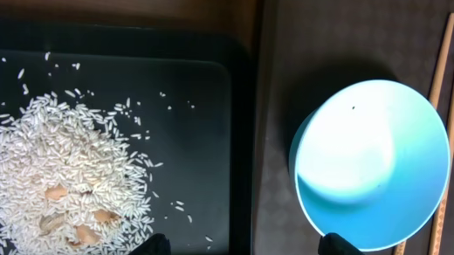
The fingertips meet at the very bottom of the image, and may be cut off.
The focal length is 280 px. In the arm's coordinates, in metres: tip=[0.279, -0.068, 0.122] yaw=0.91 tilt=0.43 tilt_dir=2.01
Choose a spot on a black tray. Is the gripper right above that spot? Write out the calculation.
Black tray: pixel (141, 63)
Where the gripper would land: (208, 179)
Gap right in the image ≈ -0.048 m
Gap up in the image ≈ 0.086 m
Image right, in the arm's axes = (cos(yaw), sin(yaw)) = (cos(0.91), sin(0.91)) = (0.614, 0.790)
Image up, in the arm's axes = (-sin(yaw), cos(yaw)) = (-0.790, 0.614)
Move = gap right × image right + gap up × image up = -0.048 × (0.614, 0.790) + 0.086 × (-0.790, 0.614) = (-0.097, 0.015) m
New position = tip + move = (0.279, -0.068) + (-0.097, 0.015) = (0.182, -0.053) m
Distance to move = √((-0.097)² + 0.015²) = 0.098 m
Lined up (within 0.02 m)? 0.098 ≥ 0.02, so no
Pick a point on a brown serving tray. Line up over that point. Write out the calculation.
Brown serving tray: pixel (347, 37)
Where the gripper would land: (208, 179)
Gap right in the image ≈ 0.113 m
Gap up in the image ≈ 0.115 m
Image right, in the arm's axes = (cos(yaw), sin(yaw)) = (cos(0.91), sin(0.91)) = (0.614, 0.790)
Image up, in the arm's axes = (-sin(yaw), cos(yaw)) = (-0.790, 0.614)
Move = gap right × image right + gap up × image up = 0.113 × (0.614, 0.790) + 0.115 × (-0.790, 0.614) = (-0.021, 0.160) m
New position = tip + move = (0.279, -0.068) + (-0.021, 0.160) = (0.258, 0.092) m
Distance to move = √((-0.021)² + 0.160²) = 0.161 m
Lined up before the move (within 0.02 m)? 0.161 ≥ 0.02, so no
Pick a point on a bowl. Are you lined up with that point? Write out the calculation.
Bowl: pixel (369, 156)
Where the gripper would land: (208, 179)
Gap right in the image ≈ 0.138 m
Gap up in the image ≈ 0.016 m
Image right, in the arm's axes = (cos(yaw), sin(yaw)) = (cos(0.91), sin(0.91)) = (0.614, 0.790)
Image up, in the arm's axes = (-sin(yaw), cos(yaw)) = (-0.790, 0.614)
Move = gap right × image right + gap up × image up = 0.138 × (0.614, 0.790) + 0.016 × (-0.790, 0.614) = (0.072, 0.119) m
New position = tip + move = (0.279, -0.068) + (0.072, 0.119) = (0.351, 0.051) m
Distance to move = √(0.072² + 0.119²) = 0.139 m
Lined up (within 0.02 m)? 0.139 ≥ 0.02, so no
